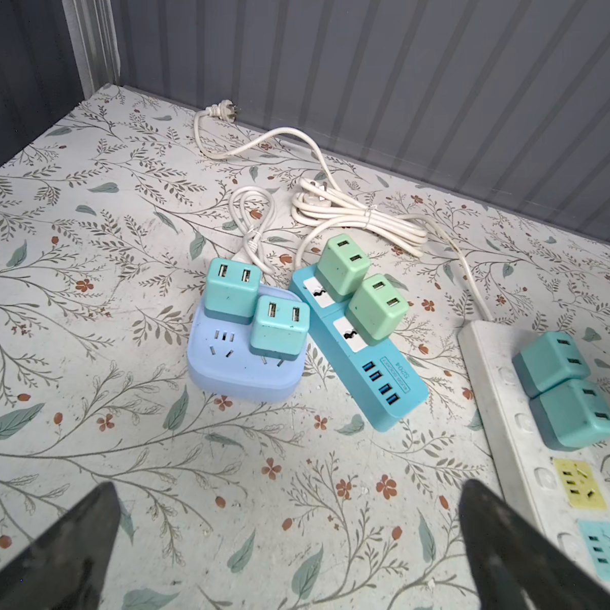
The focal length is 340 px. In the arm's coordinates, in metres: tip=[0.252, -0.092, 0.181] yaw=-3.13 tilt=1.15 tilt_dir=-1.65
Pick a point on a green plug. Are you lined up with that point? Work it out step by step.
Green plug: pixel (377, 310)
Where the gripper would land if lowered vertically: (232, 559)
Gap right in the picture ~ 0.098 m
Gap up in the picture ~ 0.153 m
Picture right, in the arm's axes = (cos(yaw), sin(yaw)) = (cos(-3.13), sin(-3.13)) = (-1.000, -0.012)
Picture up, in the arm's axes = (-sin(yaw), cos(yaw)) = (0.012, -1.000)
Move = gap right * picture right + gap up * picture up = 0.098 * (-1.000, -0.012) + 0.153 * (0.012, -1.000) = (-0.096, -0.154) m
Target = tip + move = (0.252, -0.092) + (-0.096, -0.154) = (0.156, -0.246) m
Distance to move = sqrt((-0.096)**2 + (-0.154)**2) = 0.181 m
Lined up (within 0.02 m)? 0.181 >= 0.02, so no
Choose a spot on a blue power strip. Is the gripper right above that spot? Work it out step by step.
Blue power strip: pixel (387, 388)
Where the gripper would land if lowered vertically: (232, 559)
Gap right in the picture ~ 0.117 m
Gap up in the picture ~ 0.110 m
Picture right, in the arm's axes = (cos(yaw), sin(yaw)) = (cos(-3.13), sin(-3.13)) = (-1.000, -0.012)
Picture up, in the arm's axes = (-sin(yaw), cos(yaw)) = (0.012, -1.000)
Move = gap right * picture right + gap up * picture up = 0.117 * (-1.000, -0.012) + 0.110 * (0.012, -1.000) = (-0.116, -0.111) m
Target = tip + move = (0.252, -0.092) + (-0.116, -0.111) = (0.136, -0.203) m
Distance to move = sqrt((-0.116)**2 + (-0.111)**2) = 0.161 m
Lined up (within 0.02 m)? 0.161 >= 0.02, so no
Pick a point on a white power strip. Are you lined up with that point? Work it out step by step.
White power strip: pixel (587, 532)
Where the gripper would land if lowered vertically: (232, 559)
Gap right in the picture ~ 0.258 m
Gap up in the picture ~ 0.015 m
Picture right, in the arm's axes = (cos(yaw), sin(yaw)) = (cos(-3.13), sin(-3.13)) = (-1.000, -0.012)
Picture up, in the arm's axes = (-sin(yaw), cos(yaw)) = (0.012, -1.000)
Move = gap right * picture right + gap up * picture up = 0.258 * (-1.000, -0.012) + 0.015 * (0.012, -1.000) = (-0.258, -0.018) m
Target = tip + move = (0.252, -0.092) + (-0.258, -0.018) = (-0.006, -0.110) m
Distance to move = sqrt((-0.258)**2 + (-0.018)**2) = 0.259 m
Lined up (within 0.02 m)? 0.259 >= 0.02, so no
